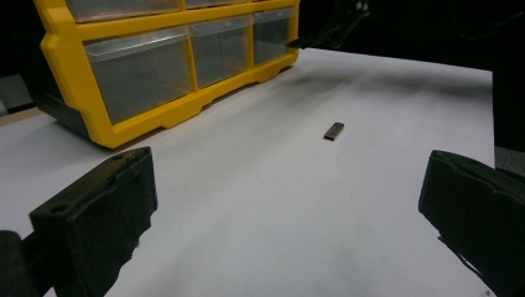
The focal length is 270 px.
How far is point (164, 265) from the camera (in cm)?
16.7
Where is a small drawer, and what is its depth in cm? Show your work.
Pixel: (139, 63)
Edges: (135, 37), (150, 109)
Size in pixels = sqrt((150 - 135)^2 + (109 - 37)^2) = 74 px
Physical size ≈ 7.8 cm
Distance = focal length * physical size / size in pixels = 270 * 7.8 / 74 = 28.5 cm
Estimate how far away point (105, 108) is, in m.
0.253
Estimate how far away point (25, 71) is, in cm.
29.2
